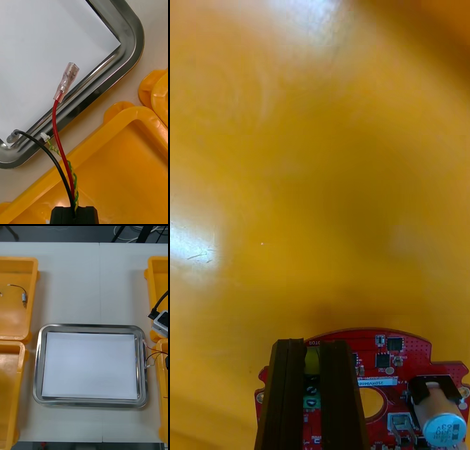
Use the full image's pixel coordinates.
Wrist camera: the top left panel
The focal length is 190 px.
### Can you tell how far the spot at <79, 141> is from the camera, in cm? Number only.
27.4

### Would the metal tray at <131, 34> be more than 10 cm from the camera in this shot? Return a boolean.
true

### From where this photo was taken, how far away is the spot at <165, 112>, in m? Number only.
0.195

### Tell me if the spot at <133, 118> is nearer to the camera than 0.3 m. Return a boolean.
true

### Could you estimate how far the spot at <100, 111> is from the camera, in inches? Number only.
10.4

